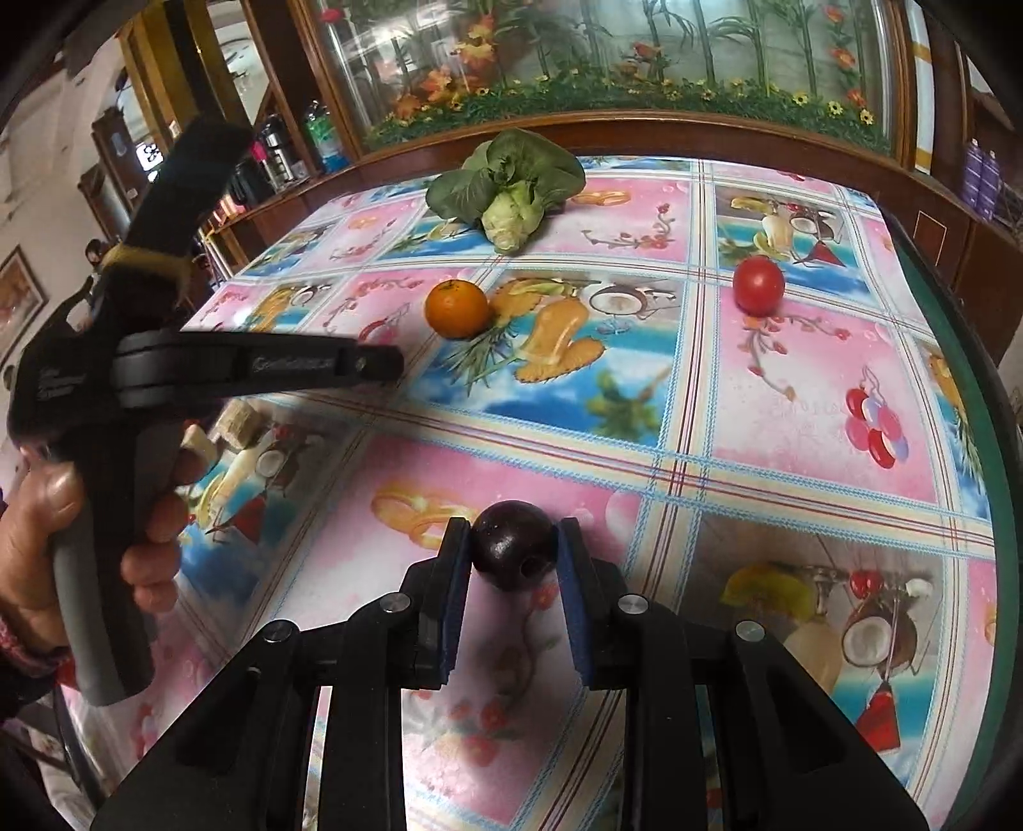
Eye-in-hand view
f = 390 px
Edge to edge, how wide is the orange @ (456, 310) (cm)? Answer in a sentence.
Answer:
Side to side, the width of the orange @ (456, 310) is about 3.4 cm.
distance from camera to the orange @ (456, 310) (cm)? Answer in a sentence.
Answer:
The orange @ (456, 310) has a depth from the camera of 19.5 cm.
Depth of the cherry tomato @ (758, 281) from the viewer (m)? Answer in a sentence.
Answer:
From where the picture was taken, the cherry tomato @ (758, 281) is about 0.163 m away.
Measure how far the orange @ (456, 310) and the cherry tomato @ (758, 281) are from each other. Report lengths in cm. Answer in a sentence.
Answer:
In the real scene, the orange @ (456, 310) and the cherry tomato @ (758, 281) are separated by 16.0 cm, point to point.
